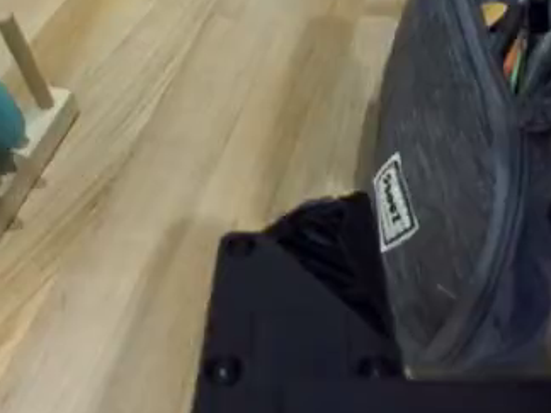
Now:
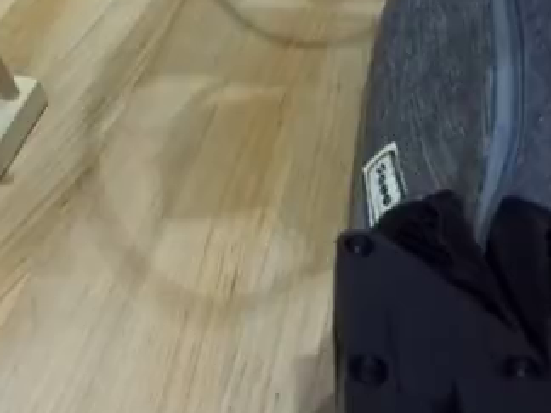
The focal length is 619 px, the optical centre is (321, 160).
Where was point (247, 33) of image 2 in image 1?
[267, 50]
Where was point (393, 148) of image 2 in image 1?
[397, 158]
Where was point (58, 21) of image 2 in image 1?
[90, 37]
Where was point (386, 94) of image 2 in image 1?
[397, 109]
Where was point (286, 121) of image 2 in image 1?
[302, 134]
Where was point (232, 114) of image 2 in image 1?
[251, 127]
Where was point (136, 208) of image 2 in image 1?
[160, 212]
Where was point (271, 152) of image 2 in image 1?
[287, 162]
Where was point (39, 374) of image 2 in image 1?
[68, 364]
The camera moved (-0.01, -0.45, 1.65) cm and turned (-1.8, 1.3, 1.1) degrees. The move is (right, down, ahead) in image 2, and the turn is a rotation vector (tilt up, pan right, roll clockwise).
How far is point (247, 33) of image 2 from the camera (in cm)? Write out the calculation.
In image 1: (267, 50)
Lens distortion: small
Without the rotation = (267, 50) rotated by (1.8, -1.3, -1.1) degrees = (250, 31)
Parallax in x = 250 - 247 = 3 px, too small to triangulate
Estimated depth ~ 34.9 cm
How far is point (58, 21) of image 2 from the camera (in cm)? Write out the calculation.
In image 1: (90, 37)
Lens distortion: small
Without the rotation = (90, 37) rotated by (1.8, -1.3, -1.1) degrees = (70, 20)
Parallax in x = 70 - 58 = 12 px
Pixels from centre = 70 - 321 = -251 px
Depth = (focal length * move right - pixels from centre * move ahead) / parallax = (619 * (-0.01) - (-251) * 1.65) / 12 = (-6.19 - (-414.15)) / 12 = 407.96 / 12 = 34.0 cm
